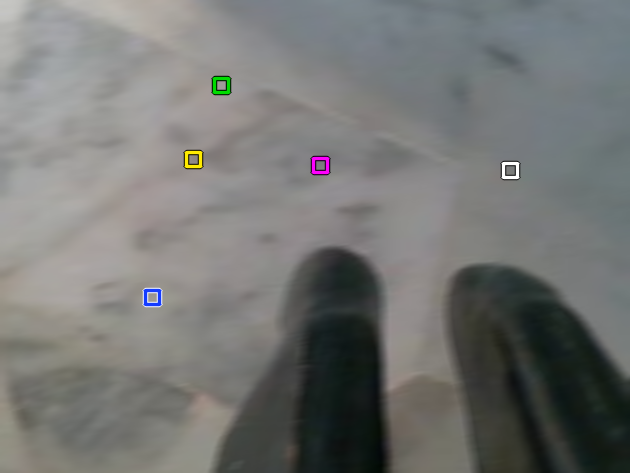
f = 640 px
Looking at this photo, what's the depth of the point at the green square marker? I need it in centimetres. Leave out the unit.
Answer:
68.3
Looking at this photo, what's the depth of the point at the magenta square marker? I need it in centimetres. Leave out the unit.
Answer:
66.1
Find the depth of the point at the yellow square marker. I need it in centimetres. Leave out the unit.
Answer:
67.4
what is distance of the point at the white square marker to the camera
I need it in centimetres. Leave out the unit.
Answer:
64.7
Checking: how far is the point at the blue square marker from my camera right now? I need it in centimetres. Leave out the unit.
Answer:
66.0
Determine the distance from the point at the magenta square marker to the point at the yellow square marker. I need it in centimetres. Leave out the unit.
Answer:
13.3
